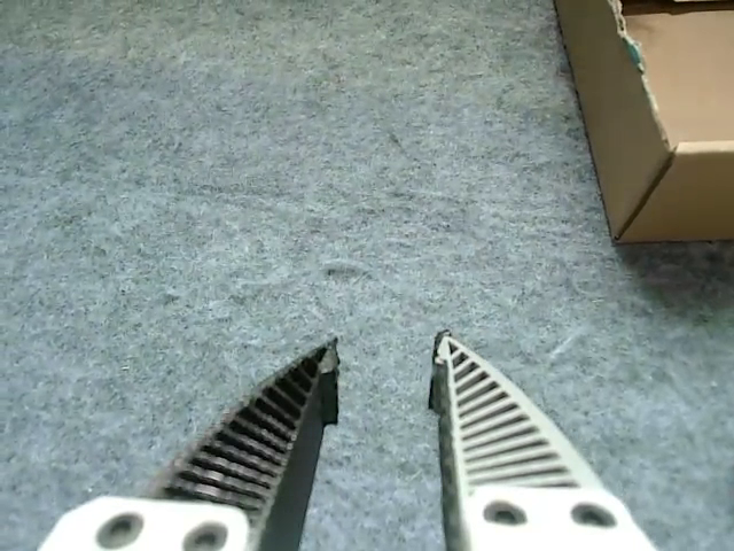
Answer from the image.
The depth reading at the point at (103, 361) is 19.2 cm.
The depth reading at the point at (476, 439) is 9.3 cm.
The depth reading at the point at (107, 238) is 21.9 cm.
